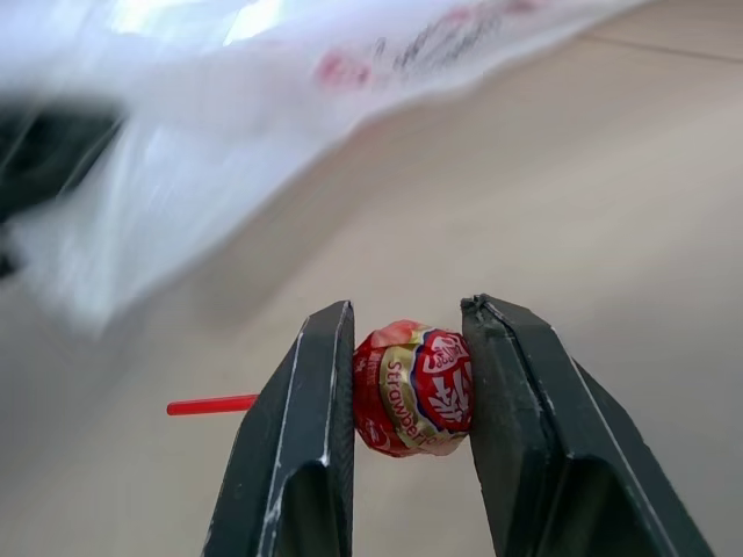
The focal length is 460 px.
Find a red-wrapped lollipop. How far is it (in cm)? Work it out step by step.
Position in the image: (412, 390)
Endpoints: (413, 322), (413, 454)
Apparent size = 454 - 322 = 132 px
Physical size ≈ 2.4 cm
Depth = focal length · physical size / apparent size = 460 · 2.4 / 132 = 8.4 cm
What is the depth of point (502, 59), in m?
0.215
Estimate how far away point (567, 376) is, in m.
0.066
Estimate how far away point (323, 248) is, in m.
0.182
